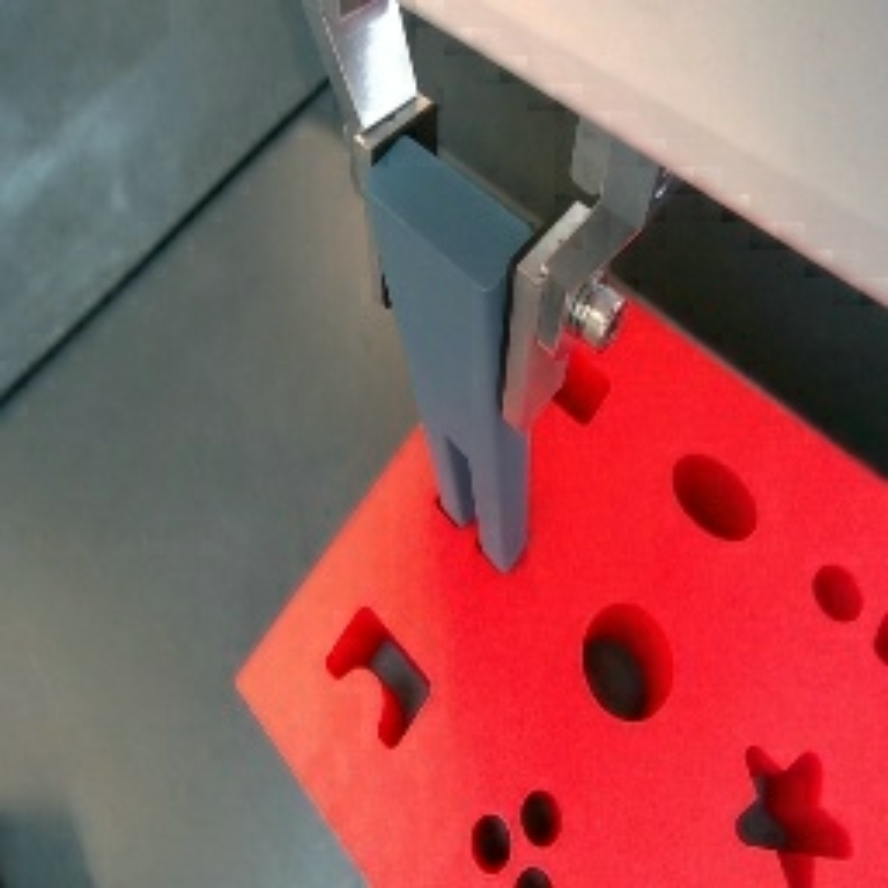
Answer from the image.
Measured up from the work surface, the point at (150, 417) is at 0.0cm.
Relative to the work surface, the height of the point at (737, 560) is 4.7cm.
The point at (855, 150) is 23.2cm above the work surface.
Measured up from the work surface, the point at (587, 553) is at 4.7cm.
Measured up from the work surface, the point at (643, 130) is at 22.4cm.
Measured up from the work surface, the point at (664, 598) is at 4.7cm.
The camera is 27.6cm above the work surface.
